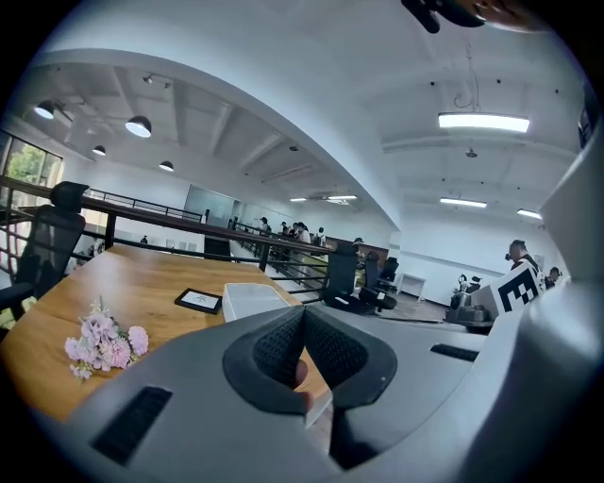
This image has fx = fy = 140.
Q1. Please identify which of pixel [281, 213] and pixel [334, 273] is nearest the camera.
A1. pixel [334, 273]

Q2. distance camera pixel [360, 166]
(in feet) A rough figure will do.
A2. 7 ft

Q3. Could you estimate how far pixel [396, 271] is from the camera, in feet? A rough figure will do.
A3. 15 ft

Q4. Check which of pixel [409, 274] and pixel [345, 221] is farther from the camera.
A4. pixel [345, 221]

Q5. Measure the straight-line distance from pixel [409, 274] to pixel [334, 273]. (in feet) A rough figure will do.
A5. 13 ft

